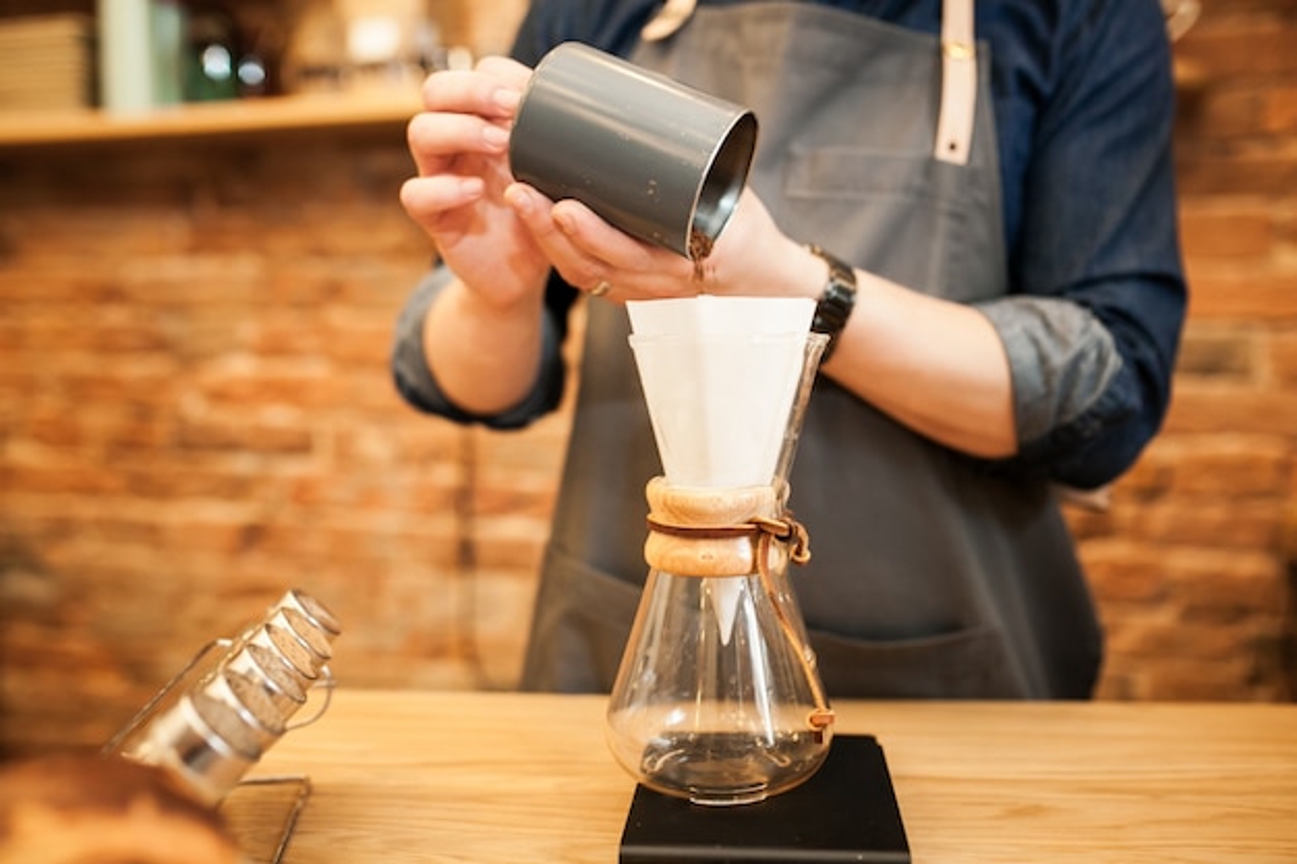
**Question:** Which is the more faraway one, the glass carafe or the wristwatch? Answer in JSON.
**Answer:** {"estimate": "wristwatch"}

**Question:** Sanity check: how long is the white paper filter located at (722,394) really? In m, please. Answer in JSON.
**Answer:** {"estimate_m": 0.160}

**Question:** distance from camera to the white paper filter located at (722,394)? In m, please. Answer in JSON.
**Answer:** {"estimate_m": 0.820}

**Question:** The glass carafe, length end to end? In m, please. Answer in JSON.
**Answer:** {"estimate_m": 0.224}

